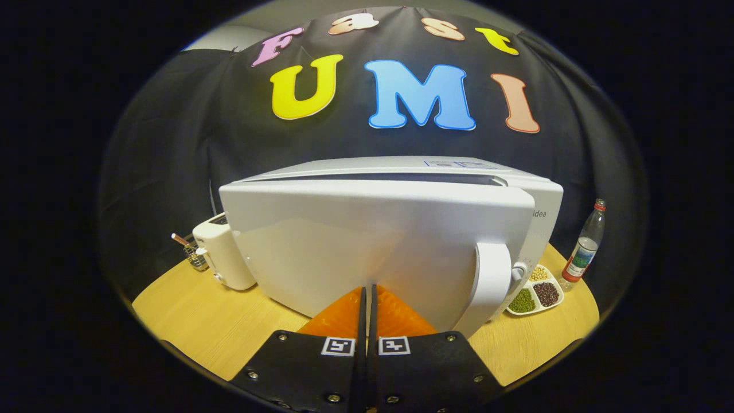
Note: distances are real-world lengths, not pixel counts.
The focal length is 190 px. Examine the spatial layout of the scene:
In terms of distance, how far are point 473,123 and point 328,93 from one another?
46.9cm

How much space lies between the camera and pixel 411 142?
0.498 meters

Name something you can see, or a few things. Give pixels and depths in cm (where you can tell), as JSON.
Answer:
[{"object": "clear plastic bottle", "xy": [585, 246]}, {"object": "white microwave", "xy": [515, 190]}, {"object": "wooden table", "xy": [213, 327]}, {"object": "white toaster", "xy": [221, 254], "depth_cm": 24.5}, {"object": "small wire basket", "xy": [195, 256]}]

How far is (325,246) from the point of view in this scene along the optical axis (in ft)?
0.463

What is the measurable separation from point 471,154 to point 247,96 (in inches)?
35.37

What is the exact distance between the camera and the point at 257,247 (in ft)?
0.618

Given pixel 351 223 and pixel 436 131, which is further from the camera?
pixel 436 131

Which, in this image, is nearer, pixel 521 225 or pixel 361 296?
pixel 521 225

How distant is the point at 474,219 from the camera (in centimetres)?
9.6

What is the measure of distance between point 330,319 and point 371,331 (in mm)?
27

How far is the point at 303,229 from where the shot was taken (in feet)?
0.467

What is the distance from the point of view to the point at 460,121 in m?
0.446

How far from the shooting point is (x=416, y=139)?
49.1 cm

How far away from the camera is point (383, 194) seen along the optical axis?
108mm

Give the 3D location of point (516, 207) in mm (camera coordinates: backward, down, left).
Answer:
(-84, -4, -82)

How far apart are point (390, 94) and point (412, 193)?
0.525 metres

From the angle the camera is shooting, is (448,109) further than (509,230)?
Yes

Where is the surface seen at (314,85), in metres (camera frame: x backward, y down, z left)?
(-0.472, -0.502, 0.200)
